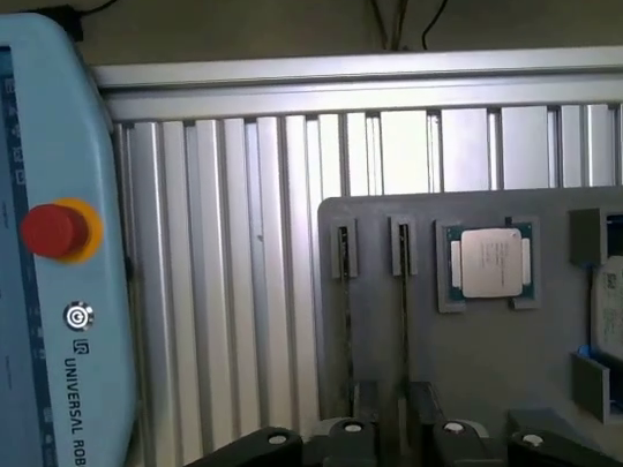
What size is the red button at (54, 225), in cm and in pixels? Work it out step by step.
Real span ~ 2.9 cm
Edges: (54, 204), (54, 258)
Apparent span = 258 - 204 = 54 px
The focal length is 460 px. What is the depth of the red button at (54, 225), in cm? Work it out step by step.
Distance from the camera = focal length * real span / apparent span = 460 * 2.9 / 54 = 24.7 cm
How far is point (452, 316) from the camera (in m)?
0.294
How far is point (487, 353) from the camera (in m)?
0.295
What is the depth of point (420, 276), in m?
0.292
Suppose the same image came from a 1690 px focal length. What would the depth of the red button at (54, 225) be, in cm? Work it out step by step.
Distance from the camera = focal length * real span / apparent span = 1690 * 2.9 / 54 = 90.8 cm
